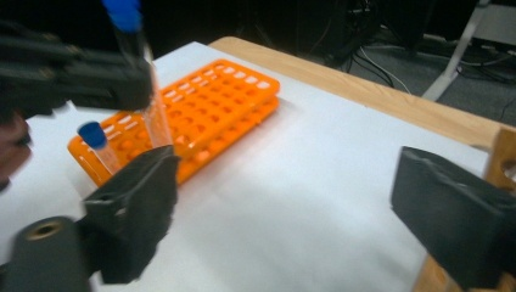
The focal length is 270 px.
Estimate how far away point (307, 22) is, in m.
1.461
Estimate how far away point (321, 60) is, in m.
1.616
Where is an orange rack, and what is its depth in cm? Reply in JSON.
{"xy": [220, 100], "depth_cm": 33.3}
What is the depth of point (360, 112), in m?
0.371
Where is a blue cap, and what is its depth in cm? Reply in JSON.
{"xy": [90, 130], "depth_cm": 20.2}
